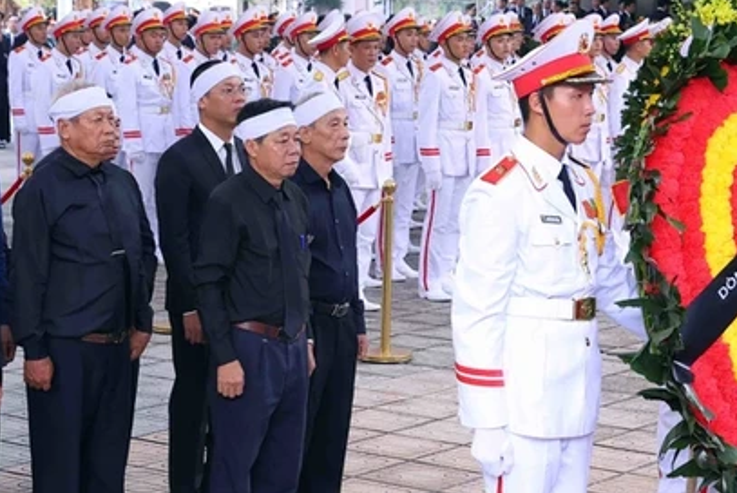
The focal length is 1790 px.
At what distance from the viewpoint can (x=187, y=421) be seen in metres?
6.94

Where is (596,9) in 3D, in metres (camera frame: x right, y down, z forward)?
(2.87, -2.97, 22.53)

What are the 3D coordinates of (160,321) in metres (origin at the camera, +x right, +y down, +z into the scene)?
(-1.29, 0.46, 11.06)

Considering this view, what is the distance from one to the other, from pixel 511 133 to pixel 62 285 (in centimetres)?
732

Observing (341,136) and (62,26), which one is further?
(62,26)

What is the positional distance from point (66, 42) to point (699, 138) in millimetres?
9896

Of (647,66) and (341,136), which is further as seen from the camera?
(341,136)

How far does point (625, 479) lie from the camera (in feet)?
25.4

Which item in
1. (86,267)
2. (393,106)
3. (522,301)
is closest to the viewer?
(522,301)

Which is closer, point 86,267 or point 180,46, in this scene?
point 86,267

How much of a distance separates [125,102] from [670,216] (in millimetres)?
9139

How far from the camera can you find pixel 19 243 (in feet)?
19.5

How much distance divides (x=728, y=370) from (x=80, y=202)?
230 centimetres

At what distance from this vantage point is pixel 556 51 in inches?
184

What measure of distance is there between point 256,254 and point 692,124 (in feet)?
5.77

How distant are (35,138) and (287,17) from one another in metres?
2.35

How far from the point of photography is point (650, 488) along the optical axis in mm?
7599

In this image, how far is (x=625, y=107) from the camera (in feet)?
16.6

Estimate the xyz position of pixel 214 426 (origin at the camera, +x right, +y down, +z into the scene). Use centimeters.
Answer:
(-52, 61, 605)

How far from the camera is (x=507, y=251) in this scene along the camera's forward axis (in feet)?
15.2

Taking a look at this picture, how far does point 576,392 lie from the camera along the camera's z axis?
4689 millimetres

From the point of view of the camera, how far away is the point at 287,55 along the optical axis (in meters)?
13.0

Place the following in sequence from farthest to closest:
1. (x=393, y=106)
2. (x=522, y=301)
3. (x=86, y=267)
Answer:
(x=393, y=106), (x=86, y=267), (x=522, y=301)
